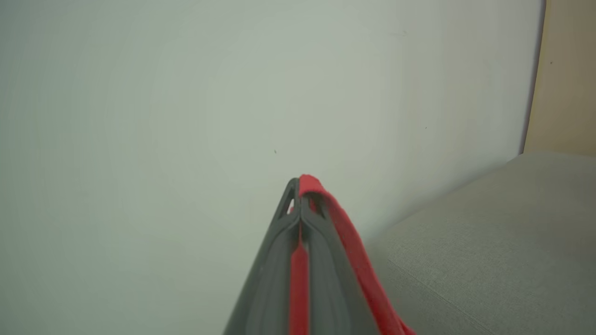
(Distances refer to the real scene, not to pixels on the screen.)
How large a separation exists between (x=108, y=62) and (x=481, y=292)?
0.77 m

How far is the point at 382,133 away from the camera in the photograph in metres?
0.70

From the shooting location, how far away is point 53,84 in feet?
1.02

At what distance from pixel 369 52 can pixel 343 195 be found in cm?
39.8

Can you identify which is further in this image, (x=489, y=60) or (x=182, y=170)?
(x=489, y=60)

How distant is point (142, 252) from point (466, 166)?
4.061 feet

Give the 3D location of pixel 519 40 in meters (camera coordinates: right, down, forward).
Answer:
(1.013, -0.636, 0.978)

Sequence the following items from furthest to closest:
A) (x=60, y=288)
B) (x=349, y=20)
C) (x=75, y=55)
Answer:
(x=349, y=20) → (x=60, y=288) → (x=75, y=55)

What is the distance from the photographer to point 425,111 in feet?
2.53

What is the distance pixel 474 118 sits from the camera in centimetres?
94.1

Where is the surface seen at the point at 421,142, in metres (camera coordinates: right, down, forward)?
(0.440, -0.130, 0.811)

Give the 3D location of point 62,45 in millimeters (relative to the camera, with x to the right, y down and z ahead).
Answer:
(-348, -195, 305)

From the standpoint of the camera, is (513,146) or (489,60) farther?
(513,146)

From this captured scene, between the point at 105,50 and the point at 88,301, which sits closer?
the point at 105,50

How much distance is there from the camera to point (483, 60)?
0.85 meters

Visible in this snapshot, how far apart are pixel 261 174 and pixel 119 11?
14.68 inches

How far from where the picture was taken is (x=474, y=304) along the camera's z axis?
1.319 ft

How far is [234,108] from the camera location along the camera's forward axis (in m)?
0.46

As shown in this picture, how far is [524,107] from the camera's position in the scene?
118.0cm

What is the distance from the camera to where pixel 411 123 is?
0.75 m

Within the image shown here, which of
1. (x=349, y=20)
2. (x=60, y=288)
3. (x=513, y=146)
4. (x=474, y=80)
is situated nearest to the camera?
(x=60, y=288)

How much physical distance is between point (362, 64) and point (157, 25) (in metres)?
0.47

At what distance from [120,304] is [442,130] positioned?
1.09 metres
